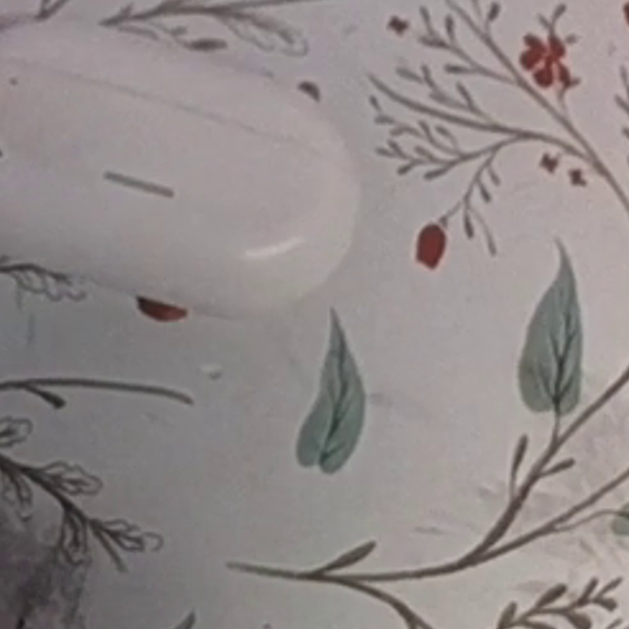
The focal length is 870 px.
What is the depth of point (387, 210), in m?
0.149
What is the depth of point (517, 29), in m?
0.154
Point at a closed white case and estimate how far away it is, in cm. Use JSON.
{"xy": [147, 172], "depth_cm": 11.9}
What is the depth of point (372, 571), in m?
0.147
